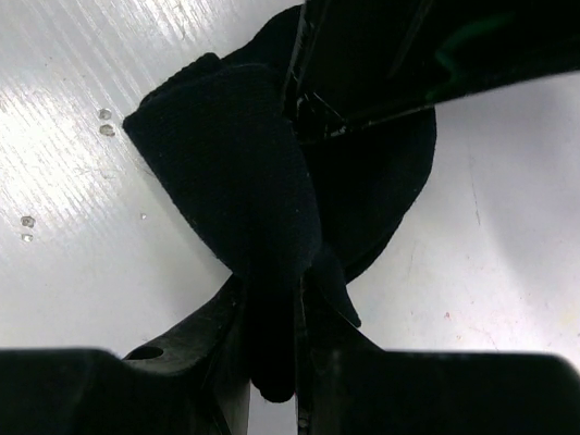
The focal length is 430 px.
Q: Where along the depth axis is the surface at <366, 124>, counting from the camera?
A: The camera is 0.123 m from the surface at <366, 124>.
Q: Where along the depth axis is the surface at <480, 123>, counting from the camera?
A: The camera is 0.172 m from the surface at <480, 123>.
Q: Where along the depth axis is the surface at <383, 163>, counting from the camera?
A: The camera is 0.150 m from the surface at <383, 163>.
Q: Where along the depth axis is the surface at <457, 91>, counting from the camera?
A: The camera is 0.105 m from the surface at <457, 91>.
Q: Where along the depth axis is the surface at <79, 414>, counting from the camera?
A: The camera is 0.034 m from the surface at <79, 414>.
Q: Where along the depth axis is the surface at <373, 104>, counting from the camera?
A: The camera is 0.117 m from the surface at <373, 104>.
